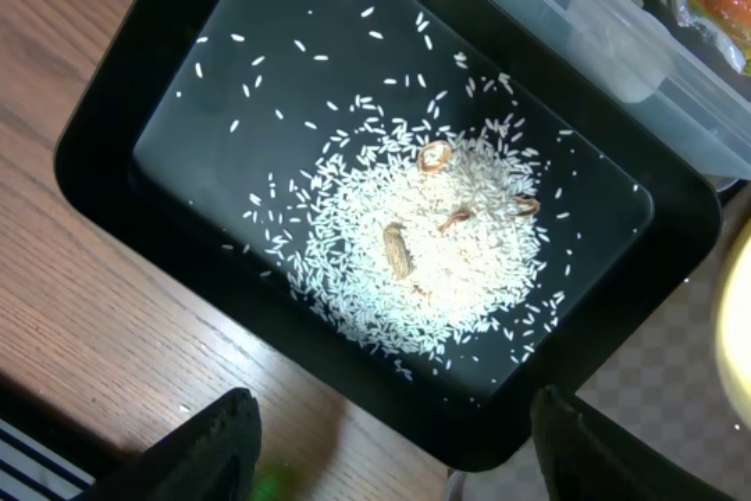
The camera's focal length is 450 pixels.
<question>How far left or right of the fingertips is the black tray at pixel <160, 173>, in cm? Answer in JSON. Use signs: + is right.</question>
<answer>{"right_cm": -13}</answer>
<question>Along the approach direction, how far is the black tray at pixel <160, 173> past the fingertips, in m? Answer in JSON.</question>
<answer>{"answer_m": 0.17}</answer>
